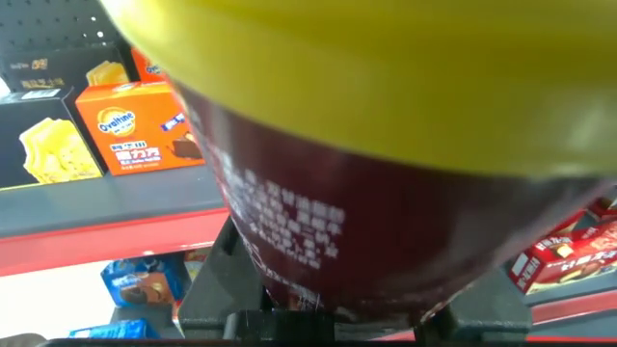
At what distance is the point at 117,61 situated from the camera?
0.456m

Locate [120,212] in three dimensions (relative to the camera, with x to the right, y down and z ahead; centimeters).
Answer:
(-19.3, 3.5, 33.2)

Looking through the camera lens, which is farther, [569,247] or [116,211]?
[569,247]

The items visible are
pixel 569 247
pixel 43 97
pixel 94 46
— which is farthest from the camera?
pixel 569 247

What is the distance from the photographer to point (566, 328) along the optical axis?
700 millimetres

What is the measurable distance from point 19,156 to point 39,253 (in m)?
0.109

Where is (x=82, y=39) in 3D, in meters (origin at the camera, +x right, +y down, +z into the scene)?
(-0.323, -0.204, 0.459)

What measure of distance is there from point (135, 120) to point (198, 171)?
0.285ft

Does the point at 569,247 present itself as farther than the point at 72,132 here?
Yes

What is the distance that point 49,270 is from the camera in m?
0.335

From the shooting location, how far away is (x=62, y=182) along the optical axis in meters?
0.370

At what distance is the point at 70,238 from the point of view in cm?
32.3

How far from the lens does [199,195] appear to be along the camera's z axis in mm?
350

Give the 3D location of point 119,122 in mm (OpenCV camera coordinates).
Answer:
(-199, -60, 338)

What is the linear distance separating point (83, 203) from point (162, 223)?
0.305ft

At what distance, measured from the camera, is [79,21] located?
44.9cm

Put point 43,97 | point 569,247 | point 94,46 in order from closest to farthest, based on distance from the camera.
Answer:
point 43,97
point 94,46
point 569,247

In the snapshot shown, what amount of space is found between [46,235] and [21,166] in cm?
9.4

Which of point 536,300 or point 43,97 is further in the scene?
point 536,300

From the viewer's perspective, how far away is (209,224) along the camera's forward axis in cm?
33.9

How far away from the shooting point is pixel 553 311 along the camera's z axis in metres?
0.699

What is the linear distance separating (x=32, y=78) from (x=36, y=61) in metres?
0.028

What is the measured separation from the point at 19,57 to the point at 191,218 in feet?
1.156
